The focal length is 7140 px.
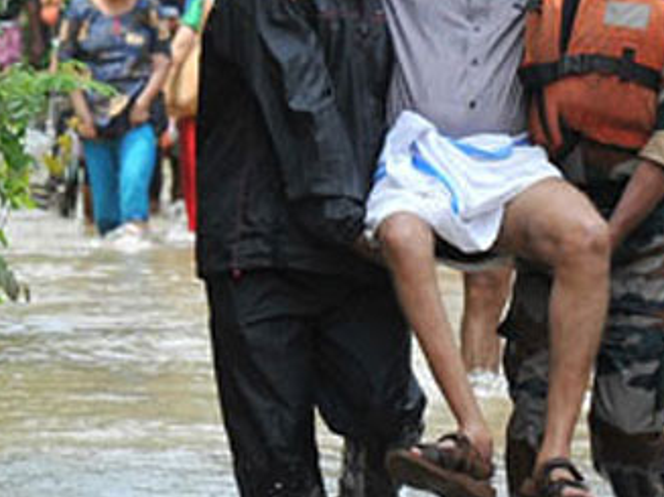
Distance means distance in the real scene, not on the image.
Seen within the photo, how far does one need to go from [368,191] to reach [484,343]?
880 cm

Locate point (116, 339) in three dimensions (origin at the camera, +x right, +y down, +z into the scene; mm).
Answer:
(-876, 372, 29132)

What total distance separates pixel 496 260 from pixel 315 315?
49 cm

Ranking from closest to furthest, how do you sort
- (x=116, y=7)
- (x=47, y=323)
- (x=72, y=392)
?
(x=72, y=392) < (x=47, y=323) < (x=116, y=7)

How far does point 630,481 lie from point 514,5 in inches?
48.9

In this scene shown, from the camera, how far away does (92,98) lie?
38.1m

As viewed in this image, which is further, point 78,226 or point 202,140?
point 78,226

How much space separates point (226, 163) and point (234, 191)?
0.10m

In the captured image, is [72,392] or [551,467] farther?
[72,392]

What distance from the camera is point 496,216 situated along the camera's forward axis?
1648 centimetres

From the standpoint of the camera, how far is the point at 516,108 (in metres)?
16.9

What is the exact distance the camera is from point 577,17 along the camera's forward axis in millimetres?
16634

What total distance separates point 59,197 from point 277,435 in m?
27.6

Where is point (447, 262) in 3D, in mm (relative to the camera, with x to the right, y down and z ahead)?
(273, 34, 16838)

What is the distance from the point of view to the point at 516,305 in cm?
1708

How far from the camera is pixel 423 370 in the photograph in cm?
2678

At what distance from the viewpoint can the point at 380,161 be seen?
54.9 feet

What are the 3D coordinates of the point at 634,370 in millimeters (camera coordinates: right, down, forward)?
(725, 292, 17111)

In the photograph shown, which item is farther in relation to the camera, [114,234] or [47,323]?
[114,234]

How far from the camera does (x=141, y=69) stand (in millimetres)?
38012

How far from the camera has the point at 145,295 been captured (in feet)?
109

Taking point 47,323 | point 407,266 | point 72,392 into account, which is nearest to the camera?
point 407,266

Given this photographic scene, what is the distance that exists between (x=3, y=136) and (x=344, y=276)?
4.94 ft
